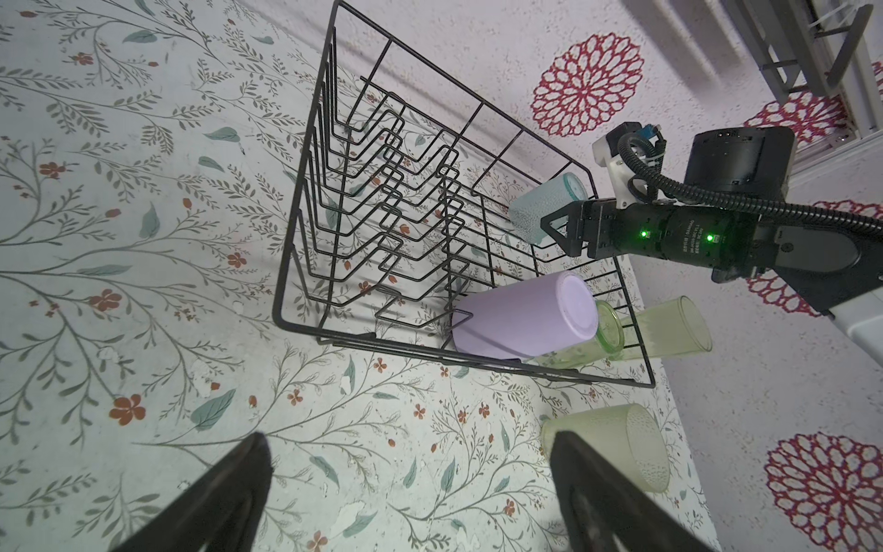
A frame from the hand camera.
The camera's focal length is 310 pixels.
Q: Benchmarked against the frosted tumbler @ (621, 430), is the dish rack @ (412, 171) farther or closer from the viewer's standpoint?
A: farther
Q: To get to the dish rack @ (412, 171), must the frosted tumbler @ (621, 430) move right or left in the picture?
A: left
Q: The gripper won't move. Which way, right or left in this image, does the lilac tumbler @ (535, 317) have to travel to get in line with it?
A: left
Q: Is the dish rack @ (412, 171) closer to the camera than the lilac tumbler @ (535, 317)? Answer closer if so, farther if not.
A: farther
